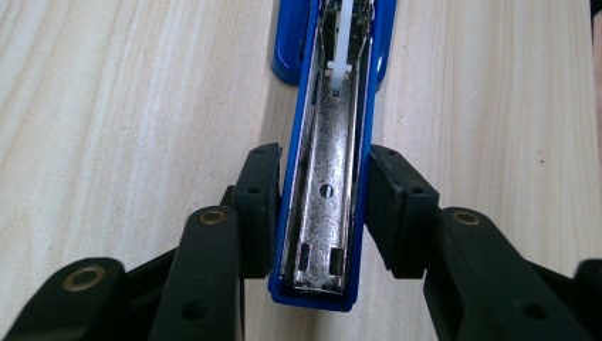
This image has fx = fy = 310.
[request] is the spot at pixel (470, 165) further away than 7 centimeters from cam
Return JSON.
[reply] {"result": true}
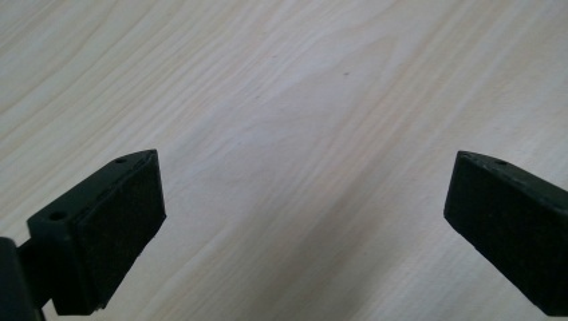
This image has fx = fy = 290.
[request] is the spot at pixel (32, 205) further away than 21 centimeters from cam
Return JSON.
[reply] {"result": false}
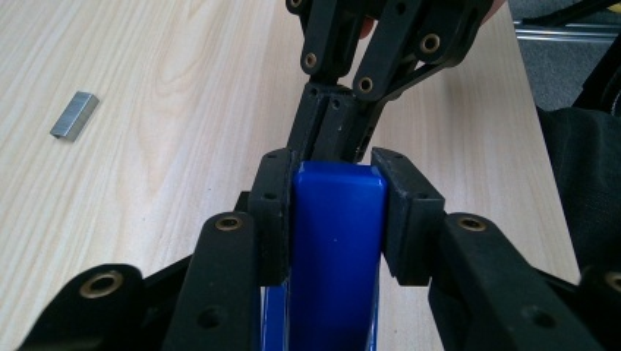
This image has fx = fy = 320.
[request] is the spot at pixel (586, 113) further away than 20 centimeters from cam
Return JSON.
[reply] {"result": true}
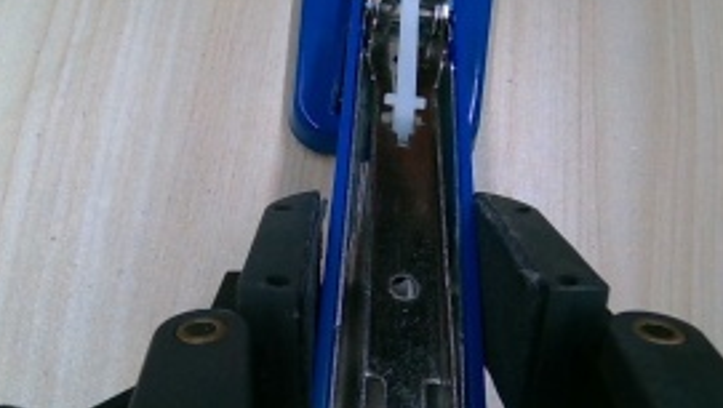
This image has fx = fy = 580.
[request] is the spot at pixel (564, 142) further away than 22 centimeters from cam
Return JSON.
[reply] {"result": false}
